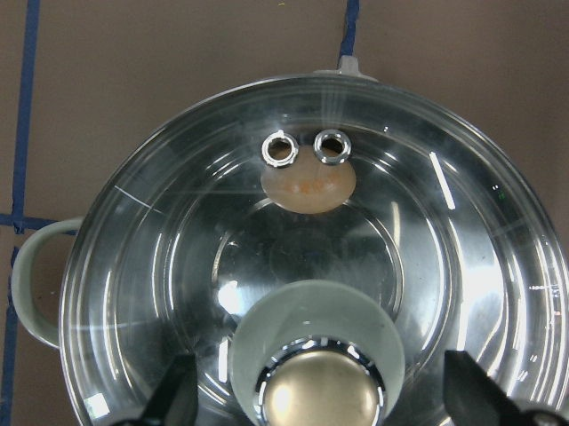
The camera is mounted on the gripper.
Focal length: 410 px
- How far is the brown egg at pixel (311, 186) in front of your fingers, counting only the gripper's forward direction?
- The approach depth from the fingertips to the brown egg at pixel (311, 186) is about 9.7 cm.
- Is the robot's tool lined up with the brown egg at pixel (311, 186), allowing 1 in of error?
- no
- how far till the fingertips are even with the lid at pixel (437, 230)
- The approach depth from the fingertips to the lid at pixel (437, 230) is about 10.2 cm.
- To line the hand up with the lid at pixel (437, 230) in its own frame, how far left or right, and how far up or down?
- To line the gripper up with the lid at pixel (437, 230) in its own frame, it should move 8.2 cm to the right and 3.9 cm up.
